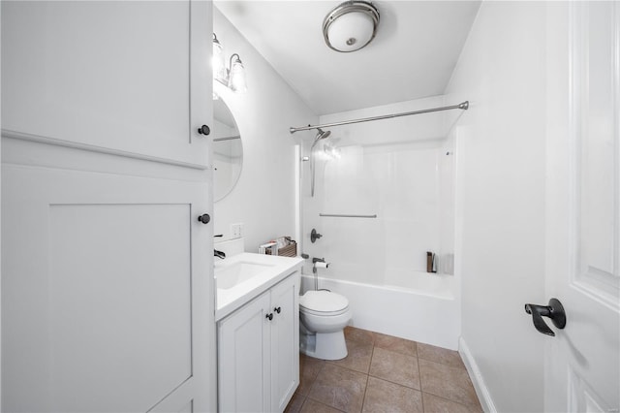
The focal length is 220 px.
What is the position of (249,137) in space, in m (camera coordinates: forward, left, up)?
(1.64, 0.45, 0.52)

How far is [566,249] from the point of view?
21.0 inches

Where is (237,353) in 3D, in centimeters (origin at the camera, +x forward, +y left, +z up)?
(84, 28, -56)

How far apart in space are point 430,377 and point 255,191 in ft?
5.96

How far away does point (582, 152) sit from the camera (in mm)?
492

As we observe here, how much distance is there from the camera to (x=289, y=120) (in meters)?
2.18

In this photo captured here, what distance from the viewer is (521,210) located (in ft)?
2.97

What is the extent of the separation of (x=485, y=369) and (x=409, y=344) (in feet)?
2.10

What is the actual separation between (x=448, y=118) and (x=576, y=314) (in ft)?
7.18

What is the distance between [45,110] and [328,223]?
2.52 m

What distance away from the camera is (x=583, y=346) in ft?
1.57

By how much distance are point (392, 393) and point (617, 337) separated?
1361 mm

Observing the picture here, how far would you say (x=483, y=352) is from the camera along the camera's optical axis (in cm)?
131

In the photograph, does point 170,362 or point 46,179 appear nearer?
point 46,179

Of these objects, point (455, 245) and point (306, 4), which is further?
point (455, 245)

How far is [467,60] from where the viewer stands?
5.23 ft

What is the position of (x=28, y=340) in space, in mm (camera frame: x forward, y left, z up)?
(368, 471, -225)

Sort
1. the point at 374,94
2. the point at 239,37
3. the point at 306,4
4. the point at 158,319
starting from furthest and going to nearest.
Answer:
1. the point at 374,94
2. the point at 239,37
3. the point at 306,4
4. the point at 158,319

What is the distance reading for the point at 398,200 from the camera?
261cm

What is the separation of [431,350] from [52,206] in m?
2.32

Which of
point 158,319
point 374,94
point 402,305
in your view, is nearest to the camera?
point 158,319

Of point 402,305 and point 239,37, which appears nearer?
point 239,37

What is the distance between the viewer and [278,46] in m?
1.65
